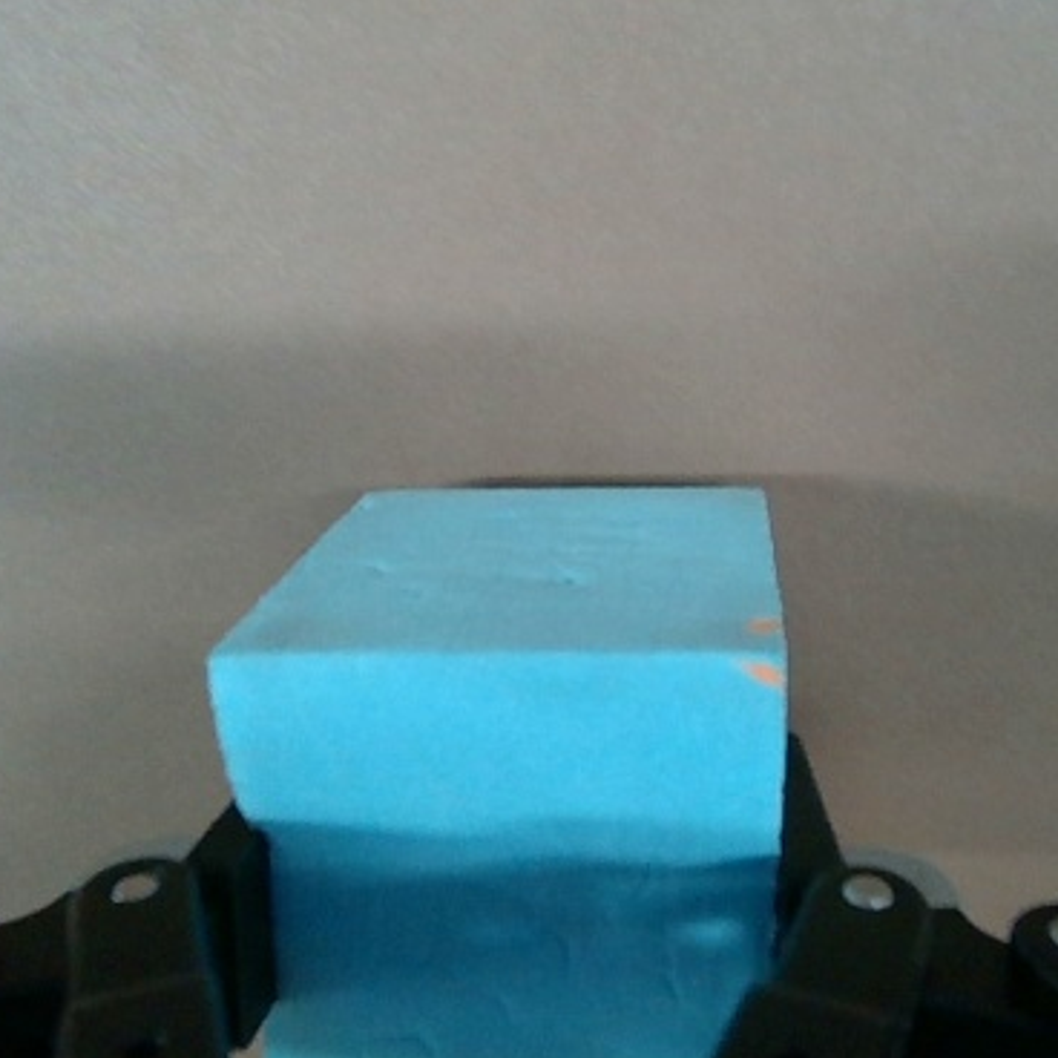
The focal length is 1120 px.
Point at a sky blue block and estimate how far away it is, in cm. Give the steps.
Pixel: (498, 711)
Opposite edges: (231, 780), (780, 780)
Span in the image = 780 - 231 = 549 px
Actual span ~ 5.9 cm
Depth = focal length * actual span / span in the image = 1120 * 5.9 / 549 = 12.0 cm
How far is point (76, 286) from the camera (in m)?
0.187
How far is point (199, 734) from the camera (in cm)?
20.1
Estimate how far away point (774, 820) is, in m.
0.117
